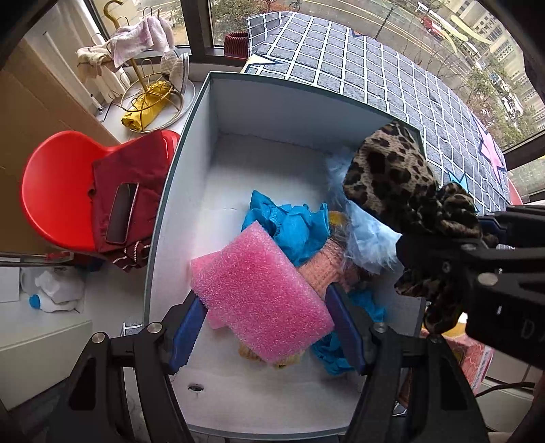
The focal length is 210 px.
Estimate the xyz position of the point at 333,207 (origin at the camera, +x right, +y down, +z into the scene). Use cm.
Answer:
(6.9, -2.6, 20.9)

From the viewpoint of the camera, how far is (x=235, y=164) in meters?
0.223

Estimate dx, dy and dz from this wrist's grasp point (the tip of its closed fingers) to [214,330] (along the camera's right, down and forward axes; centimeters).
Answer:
(-5.6, 6.9, 6.7)

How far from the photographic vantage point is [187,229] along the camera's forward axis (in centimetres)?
17.7

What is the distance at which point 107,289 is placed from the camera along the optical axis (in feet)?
2.235

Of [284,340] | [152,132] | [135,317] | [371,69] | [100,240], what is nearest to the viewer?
[284,340]

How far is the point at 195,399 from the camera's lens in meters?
0.136

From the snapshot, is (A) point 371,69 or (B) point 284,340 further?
(A) point 371,69

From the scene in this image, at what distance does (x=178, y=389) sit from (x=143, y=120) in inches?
39.93

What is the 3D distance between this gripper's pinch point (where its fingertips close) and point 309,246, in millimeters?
63

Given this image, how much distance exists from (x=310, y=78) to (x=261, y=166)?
7.16 inches

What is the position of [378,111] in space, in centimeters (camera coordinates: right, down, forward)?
(10.0, -10.8, 14.5)

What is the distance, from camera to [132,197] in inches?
17.58

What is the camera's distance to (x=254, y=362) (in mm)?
198

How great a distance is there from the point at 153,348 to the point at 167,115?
1.051 meters

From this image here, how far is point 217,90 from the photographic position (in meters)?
0.150

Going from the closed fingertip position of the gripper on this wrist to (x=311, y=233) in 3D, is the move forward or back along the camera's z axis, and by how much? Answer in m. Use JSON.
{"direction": "forward", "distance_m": 0.045}

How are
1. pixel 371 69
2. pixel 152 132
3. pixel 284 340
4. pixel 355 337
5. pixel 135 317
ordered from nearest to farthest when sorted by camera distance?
pixel 355 337
pixel 284 340
pixel 371 69
pixel 152 132
pixel 135 317

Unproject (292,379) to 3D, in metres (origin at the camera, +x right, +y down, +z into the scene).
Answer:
(0.029, 0.171, 0.198)

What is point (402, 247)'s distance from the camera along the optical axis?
3.77 inches

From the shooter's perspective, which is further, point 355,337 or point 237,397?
point 237,397

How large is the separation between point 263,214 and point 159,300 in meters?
0.104

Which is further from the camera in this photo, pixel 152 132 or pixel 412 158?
pixel 152 132

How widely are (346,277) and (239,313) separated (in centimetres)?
12.5

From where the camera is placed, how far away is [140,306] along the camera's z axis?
69.1 cm

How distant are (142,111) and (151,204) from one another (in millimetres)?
613

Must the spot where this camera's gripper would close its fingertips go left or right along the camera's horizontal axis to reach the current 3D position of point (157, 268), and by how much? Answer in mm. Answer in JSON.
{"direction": "left", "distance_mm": 70}
